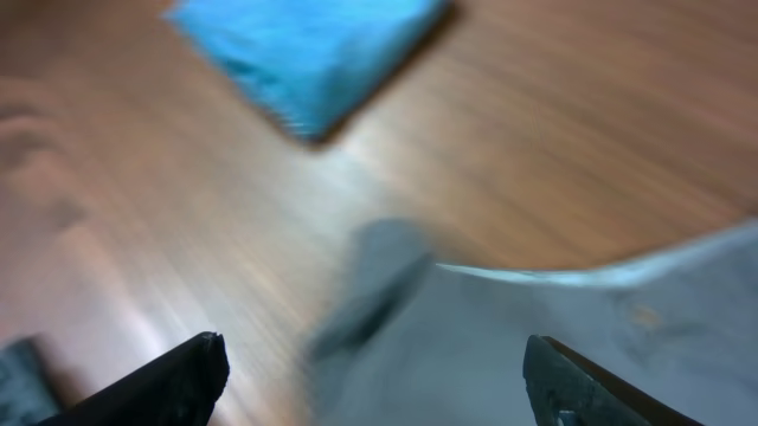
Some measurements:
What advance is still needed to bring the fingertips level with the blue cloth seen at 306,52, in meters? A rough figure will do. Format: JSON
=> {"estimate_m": 0.31}
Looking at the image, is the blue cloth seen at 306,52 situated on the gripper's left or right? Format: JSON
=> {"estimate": "left"}
